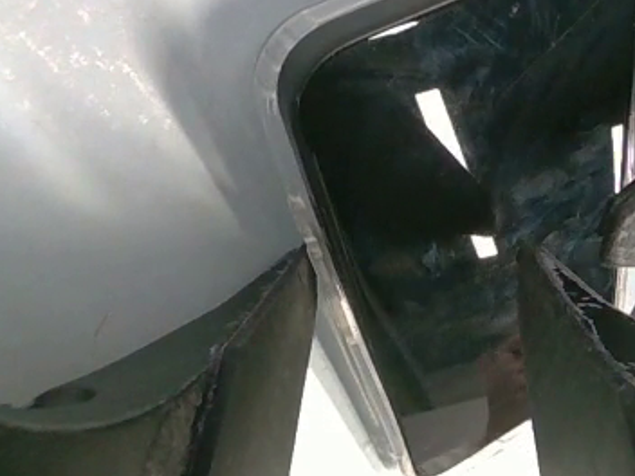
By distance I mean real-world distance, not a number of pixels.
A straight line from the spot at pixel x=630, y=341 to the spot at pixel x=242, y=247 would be 7.6 cm long.
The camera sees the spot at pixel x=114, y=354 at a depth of 12.8 cm.
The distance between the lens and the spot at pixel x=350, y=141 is 11.6 cm.
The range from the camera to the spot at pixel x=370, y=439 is 19.2 cm.
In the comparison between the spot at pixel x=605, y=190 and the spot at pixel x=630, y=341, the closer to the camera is the spot at pixel x=630, y=341.
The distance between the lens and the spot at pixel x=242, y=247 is 14.0 cm.
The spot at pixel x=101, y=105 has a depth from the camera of 11.2 cm.
